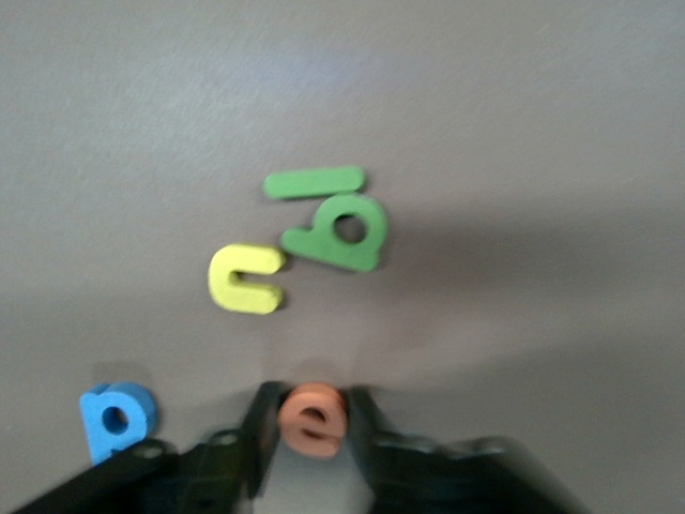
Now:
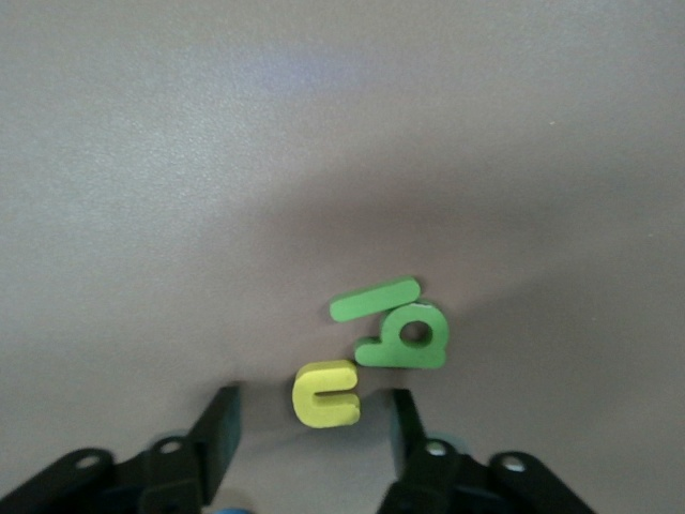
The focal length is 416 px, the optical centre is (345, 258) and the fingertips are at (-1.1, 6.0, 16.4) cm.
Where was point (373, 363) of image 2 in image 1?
[299, 251]
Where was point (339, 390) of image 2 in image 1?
[258, 273]
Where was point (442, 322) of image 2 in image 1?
[381, 220]
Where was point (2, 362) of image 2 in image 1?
out of view
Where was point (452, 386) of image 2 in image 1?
[383, 299]
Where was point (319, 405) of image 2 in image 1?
[235, 285]
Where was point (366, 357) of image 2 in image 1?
[293, 242]
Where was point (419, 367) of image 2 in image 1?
[348, 267]
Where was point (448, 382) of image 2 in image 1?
[379, 292]
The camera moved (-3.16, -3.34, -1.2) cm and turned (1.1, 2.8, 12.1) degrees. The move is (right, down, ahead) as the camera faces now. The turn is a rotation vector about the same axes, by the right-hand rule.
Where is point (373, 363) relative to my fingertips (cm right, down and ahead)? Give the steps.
In image 1: (299, 251)
Lens distortion: small
Without the rotation = (299, 251) rotated by (-1.1, -2.8, -12.1) degrees = (279, 271)
Disparity in x = 279 - 373 = -94 px
Pixels from centre = 279 - 345 = -66 px
Depth = (focal length × move right - pixels from centre × move ahead) / disparity = (416 × (-3.16) - (-66) × (-1.2)) / (-94) = (-1314.56 - 79.2) / (-94) = -1393.76 / (-94) = 14.8 cm
Right of the camera = (x - centre x) × depth / focal length = (373 - 345) × 14.8 / 416 = 1.0 cm
Down from the camera = (y - centre y) × depth / focal length = (363 - 258) × 14.8 / 416 = 3.7 cm
Offset = (right, down, depth) - fingertips = (1.0, 3.7, 14.8) - (-1.1, 6.0, 16.4) = (2.1, -2.3, -1.6) cm
Is that point where the fingertips would close? no
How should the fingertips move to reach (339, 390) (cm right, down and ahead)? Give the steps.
In image 1: (258, 273)
Lens distortion: small
Without the rotation = (258, 273) rotated by (-1.1, -2.8, -12.1) degrees = (243, 301)
Disparity in x = 243 - 339 = -96 px
Pixels from centre = 243 - 345 = -102 px
Depth = (focal length × move right - pixels from centre × move ahead) / disparity = (416 × (-3.16) - (-102) × (-1.2)) / (-96) = (-1314.56 - 122.4) / (-96) = -1436.96 / (-96) = 15.0 cm
Right of the camera = (x - centre x) × depth / focal length = (339 - 345) × 15.0 / 416 = -0.2 cm
Down from the camera = (y - centre y) × depth / focal length = (390 - 258) × 15.0 / 416 = 4.8 cm
Offset = (right, down, depth) - fingertips = (-0.2, 4.8, 15.0) - (-1.1, 6.0, 16.4) = (0.9, -1.2, -1.4) cm
Is that point where the fingertips would close? maybe
